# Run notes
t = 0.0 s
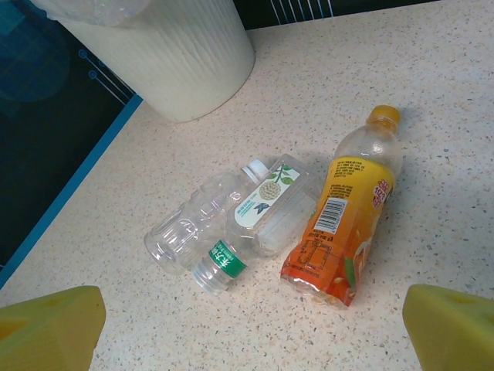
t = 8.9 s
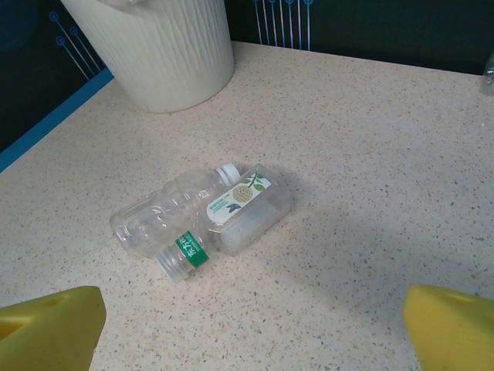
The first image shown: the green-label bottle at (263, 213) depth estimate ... 11.5 inches
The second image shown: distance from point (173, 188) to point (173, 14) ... 9.7 inches
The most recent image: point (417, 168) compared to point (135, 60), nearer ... Point (417, 168)
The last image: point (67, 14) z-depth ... 24.3 inches
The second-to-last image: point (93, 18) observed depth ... 14.7 inches
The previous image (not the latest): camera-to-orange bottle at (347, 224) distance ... 9.7 inches
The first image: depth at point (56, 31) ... 23.5 inches
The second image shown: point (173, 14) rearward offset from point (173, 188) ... 2.3 inches
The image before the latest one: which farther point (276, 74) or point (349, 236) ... Point (276, 74)
